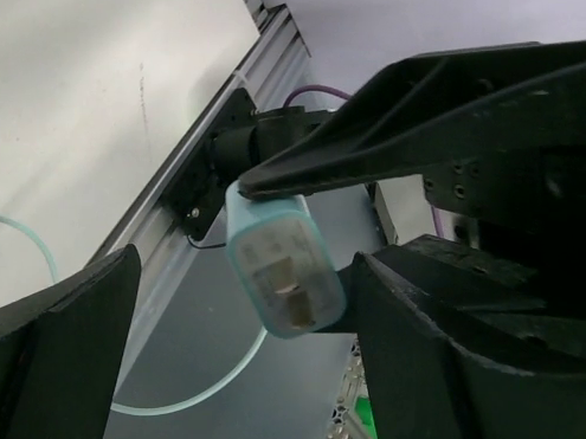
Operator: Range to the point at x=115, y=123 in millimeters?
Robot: About 415 mm.
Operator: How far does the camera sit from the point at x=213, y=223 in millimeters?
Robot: About 519 mm.
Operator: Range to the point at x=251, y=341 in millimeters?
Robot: About 579 mm.
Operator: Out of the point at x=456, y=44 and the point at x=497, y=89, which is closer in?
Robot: The point at x=497, y=89.
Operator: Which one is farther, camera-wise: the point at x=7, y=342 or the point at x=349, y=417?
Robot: The point at x=349, y=417.
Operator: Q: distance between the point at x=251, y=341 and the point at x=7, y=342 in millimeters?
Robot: About 523 mm.
